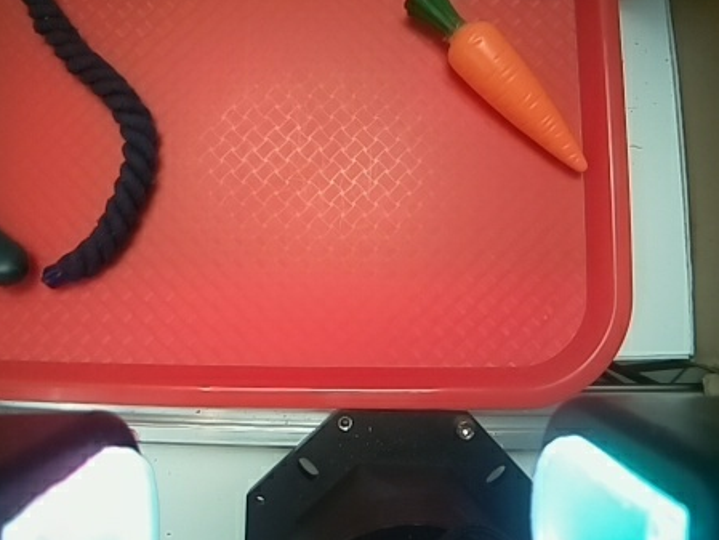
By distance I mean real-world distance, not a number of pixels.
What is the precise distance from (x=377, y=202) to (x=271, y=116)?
0.075 m

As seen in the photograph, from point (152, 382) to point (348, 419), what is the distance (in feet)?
0.335

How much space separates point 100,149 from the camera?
0.280 metres

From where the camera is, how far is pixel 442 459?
0.262 metres

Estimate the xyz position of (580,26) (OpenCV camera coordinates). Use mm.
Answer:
(122, -134, 288)

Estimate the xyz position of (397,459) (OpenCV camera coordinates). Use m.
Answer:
(0.019, 0.093, 0.261)

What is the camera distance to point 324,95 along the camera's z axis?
0.936 feet

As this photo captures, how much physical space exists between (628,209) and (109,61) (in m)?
0.292

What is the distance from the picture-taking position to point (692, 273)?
289 mm

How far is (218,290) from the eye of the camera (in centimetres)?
28.0

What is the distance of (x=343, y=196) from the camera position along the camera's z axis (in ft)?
0.929

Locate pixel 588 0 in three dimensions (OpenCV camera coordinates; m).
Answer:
(0.126, -0.147, 0.284)

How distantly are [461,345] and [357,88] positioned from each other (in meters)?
0.149

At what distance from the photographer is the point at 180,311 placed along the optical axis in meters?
0.279

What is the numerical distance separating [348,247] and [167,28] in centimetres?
16.0

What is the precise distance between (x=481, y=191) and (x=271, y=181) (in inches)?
4.44

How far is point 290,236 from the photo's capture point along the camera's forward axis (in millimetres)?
282

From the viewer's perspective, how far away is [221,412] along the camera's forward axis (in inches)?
10.89
